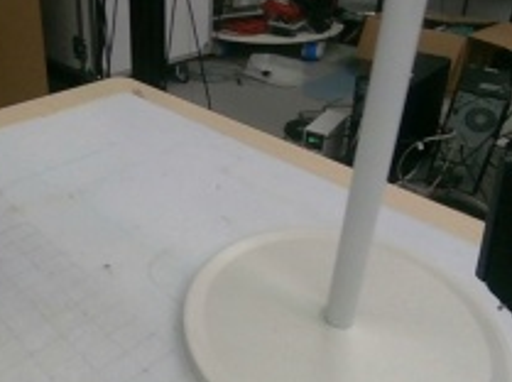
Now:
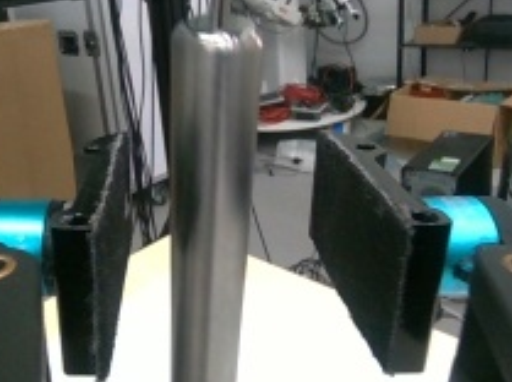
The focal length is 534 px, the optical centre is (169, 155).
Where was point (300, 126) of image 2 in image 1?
[274, 40]
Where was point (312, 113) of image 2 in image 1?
[288, 29]
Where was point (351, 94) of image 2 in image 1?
[330, 16]
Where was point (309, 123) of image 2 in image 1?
[284, 39]
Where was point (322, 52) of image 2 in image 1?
out of view
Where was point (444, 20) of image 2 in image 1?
out of view
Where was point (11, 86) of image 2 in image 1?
out of view
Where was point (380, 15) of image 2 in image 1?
out of view
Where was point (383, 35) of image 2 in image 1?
out of view
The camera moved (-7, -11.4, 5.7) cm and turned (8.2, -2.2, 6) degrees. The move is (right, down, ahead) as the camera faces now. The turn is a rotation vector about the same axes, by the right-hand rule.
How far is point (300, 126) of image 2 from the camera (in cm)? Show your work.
In image 1: (274, 40)
Lens distortion: small
Corrected for the turn = (274, 40) rotated by (-8.2, 2.2, -6) degrees = (284, 106)
Parallax in y = 106 − 126 = -20 px
Pixels from centre = 106 − 155 = -49 px
Depth = (focal length × move down − pixels from centre × move ahead) ÷ parallax = (534 × (-11.4) − (-49) × 5.7) ÷ (-20) = (-6087.6 − (-279.3)) ÷ (-20) = -5808.3 ÷ (-20) = 290.4 cm
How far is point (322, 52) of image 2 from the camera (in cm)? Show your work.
In image 1: out of view, so can't triangulate
Depth ≈ 352.6 cm
